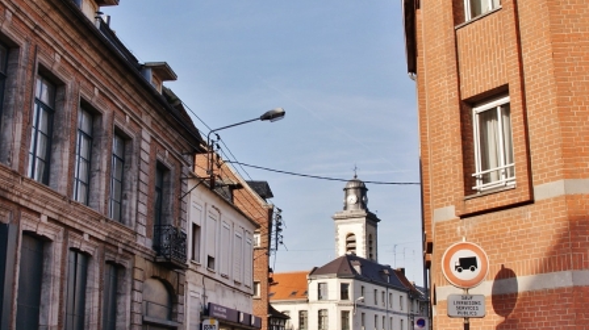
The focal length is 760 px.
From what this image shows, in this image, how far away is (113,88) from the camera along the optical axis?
2072 cm

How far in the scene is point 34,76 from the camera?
663 inches

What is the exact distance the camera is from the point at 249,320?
114ft

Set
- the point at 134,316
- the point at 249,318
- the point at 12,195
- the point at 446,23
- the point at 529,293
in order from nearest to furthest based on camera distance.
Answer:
the point at 529,293, the point at 446,23, the point at 12,195, the point at 134,316, the point at 249,318

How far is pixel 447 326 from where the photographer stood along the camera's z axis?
36.4 feet

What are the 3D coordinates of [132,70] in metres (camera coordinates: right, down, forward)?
(-4.49, -2.62, 21.09)

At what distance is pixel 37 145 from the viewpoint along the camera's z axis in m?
17.4

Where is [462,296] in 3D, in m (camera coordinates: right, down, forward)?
(1.98, 1.55, 9.05)

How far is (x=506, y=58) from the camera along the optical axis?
1101cm

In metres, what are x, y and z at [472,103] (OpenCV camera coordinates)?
(2.69, -0.93, 11.71)

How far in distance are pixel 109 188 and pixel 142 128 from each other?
2.76 meters

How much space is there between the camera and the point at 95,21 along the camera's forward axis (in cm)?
2089

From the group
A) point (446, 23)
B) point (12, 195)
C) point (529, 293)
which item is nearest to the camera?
point (529, 293)

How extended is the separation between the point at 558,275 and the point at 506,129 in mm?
2475

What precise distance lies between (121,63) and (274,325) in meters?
41.7

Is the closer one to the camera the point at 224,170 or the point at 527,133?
the point at 527,133

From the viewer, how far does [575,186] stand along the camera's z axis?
389 inches

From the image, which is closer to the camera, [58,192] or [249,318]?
[58,192]

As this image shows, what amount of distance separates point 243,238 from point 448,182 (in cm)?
2446

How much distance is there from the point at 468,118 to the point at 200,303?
1849 centimetres

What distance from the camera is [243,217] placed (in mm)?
35385

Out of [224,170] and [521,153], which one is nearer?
[521,153]

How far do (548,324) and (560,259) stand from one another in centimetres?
83
